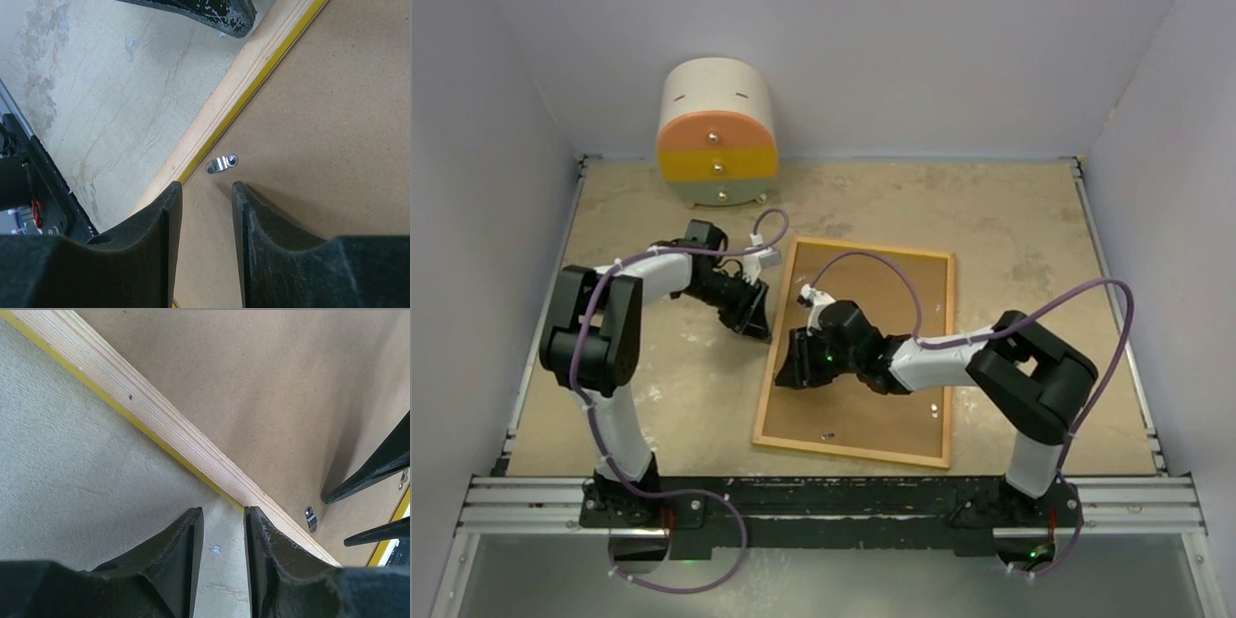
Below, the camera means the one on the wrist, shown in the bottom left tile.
How far ahead of the fingertips, along the gripper's axis, is the clip seen at (310, 518)?
=> 2.7 cm
Lateral shift needed to align the end effector with the clip seen at (310, 518)?
=> right by 6.0 cm
